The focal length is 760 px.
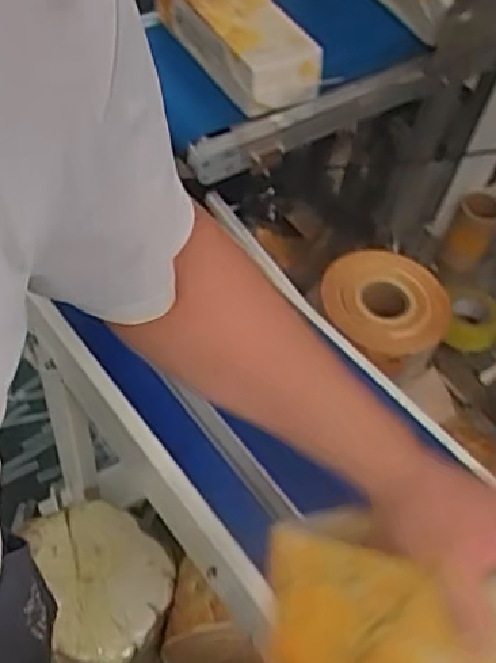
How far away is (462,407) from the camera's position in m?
1.650

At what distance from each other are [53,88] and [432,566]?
354 mm

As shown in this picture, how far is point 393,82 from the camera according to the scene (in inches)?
55.94

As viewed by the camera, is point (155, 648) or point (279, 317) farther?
point (155, 648)

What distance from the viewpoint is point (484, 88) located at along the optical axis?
156.5 centimetres

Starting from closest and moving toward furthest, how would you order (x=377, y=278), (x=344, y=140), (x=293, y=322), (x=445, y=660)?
(x=445, y=660)
(x=293, y=322)
(x=377, y=278)
(x=344, y=140)

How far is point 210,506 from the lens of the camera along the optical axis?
88.8cm

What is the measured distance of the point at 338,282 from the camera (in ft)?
4.515

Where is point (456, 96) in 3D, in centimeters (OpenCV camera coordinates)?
(42.3, -47.8, 158.2)

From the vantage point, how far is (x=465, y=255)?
173.3 cm

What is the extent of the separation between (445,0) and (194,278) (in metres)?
1.091

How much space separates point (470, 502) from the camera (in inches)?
19.23

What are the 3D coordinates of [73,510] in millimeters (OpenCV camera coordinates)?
(-281, 289, 1201)

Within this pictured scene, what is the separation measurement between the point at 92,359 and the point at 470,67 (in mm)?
1025

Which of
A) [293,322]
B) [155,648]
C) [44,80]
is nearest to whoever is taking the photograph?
[44,80]

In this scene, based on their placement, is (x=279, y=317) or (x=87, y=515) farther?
(x=87, y=515)

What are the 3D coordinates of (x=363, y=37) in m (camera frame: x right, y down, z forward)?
(0.223, -0.569, 1.495)

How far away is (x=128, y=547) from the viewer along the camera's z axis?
3.809 ft

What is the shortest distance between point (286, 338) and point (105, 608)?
75.2 centimetres

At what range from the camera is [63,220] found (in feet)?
1.164

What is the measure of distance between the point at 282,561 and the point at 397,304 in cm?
85.3

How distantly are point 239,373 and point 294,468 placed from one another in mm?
325

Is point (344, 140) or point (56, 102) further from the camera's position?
point (344, 140)
